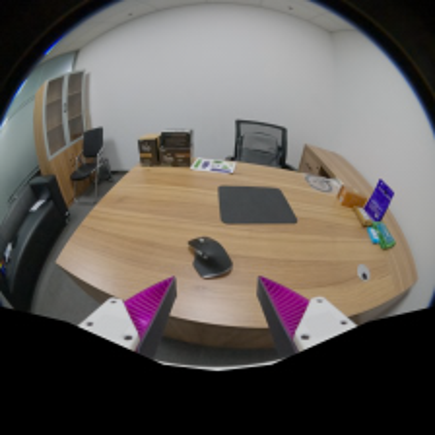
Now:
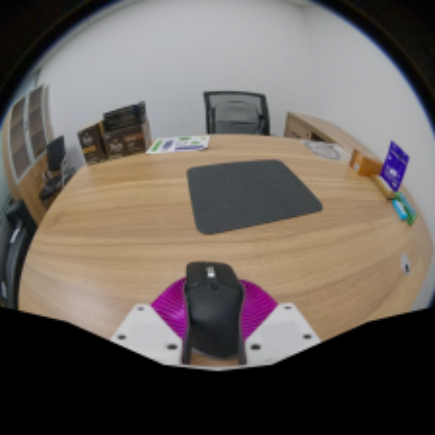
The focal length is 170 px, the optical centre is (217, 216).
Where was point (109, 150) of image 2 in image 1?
[162, 159]
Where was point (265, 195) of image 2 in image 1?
[262, 209]
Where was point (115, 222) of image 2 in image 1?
[172, 209]
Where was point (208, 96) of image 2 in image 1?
[239, 123]
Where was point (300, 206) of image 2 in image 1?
[281, 218]
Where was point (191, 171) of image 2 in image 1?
[220, 188]
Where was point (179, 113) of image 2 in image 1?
[213, 131]
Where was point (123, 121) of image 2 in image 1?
[176, 142]
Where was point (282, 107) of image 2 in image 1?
[301, 138]
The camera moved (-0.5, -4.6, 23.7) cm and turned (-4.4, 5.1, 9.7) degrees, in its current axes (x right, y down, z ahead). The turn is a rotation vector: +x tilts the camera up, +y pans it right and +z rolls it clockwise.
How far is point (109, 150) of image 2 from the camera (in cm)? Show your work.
Match in image 1: (162, 159)
Lens distortion: too large to triangulate
Depth ≈ 45.0 cm
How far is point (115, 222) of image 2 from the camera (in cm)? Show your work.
Match in image 1: (172, 209)
Lens distortion: too large to triangulate
Depth ≈ 27.6 cm
